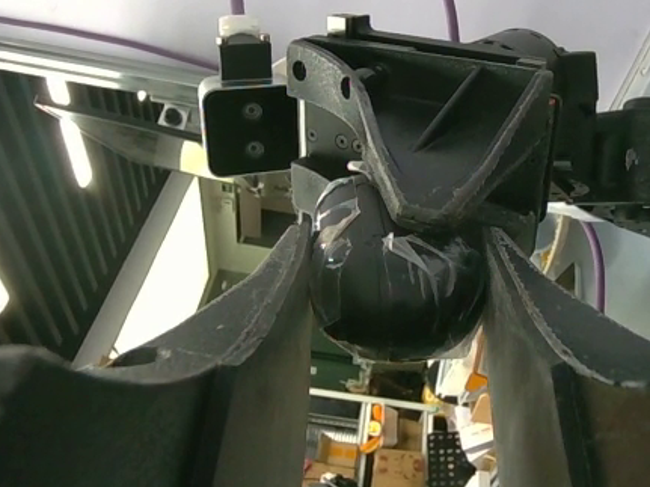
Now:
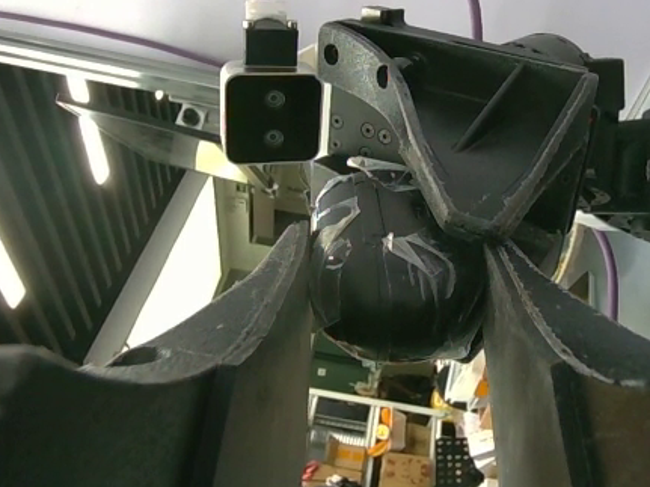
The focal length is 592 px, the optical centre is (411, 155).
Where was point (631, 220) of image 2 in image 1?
[613, 210]
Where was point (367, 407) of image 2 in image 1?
[358, 404]
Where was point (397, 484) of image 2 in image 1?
[390, 480]
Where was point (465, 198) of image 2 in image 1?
moved
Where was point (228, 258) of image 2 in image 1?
[216, 259]
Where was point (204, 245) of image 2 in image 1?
[191, 246]
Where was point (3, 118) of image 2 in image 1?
out of view
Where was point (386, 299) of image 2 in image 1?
moved
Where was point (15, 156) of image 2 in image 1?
out of view
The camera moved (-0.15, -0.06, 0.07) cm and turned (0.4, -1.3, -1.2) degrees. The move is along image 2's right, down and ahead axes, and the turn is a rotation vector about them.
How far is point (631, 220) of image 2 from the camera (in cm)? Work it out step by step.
In image 1: (613, 210)
Lens distortion: small
Without the rotation = (613, 210) rotated by (-0.4, 1.3, 1.2) degrees = (627, 219)
Parallax in x = 627 - 631 = -4 px, too small to triangulate
Estimated depth ~ 39.2 cm
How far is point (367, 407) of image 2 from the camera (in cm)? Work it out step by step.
In image 1: (358, 404)
Lens distortion: small
Without the rotation = (358, 404) rotated by (-0.4, 1.3, 1.2) degrees = (366, 407)
Parallax in x = 366 - 367 = -1 px, too small to triangulate
Estimated depth ~ 371.7 cm
